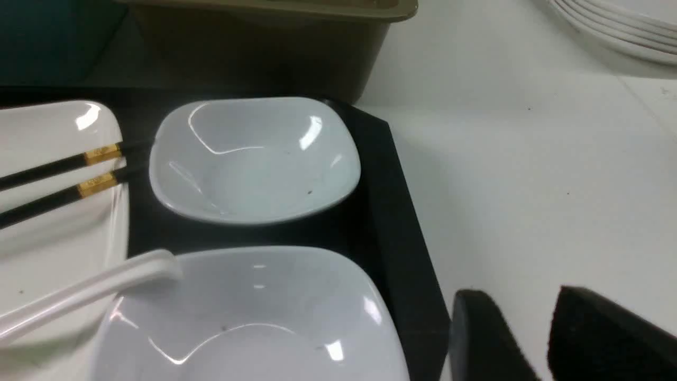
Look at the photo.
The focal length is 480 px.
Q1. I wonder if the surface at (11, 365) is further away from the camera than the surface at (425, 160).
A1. No.

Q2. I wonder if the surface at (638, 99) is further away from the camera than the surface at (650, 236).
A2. Yes.

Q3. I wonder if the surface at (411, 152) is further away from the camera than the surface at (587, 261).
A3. Yes.

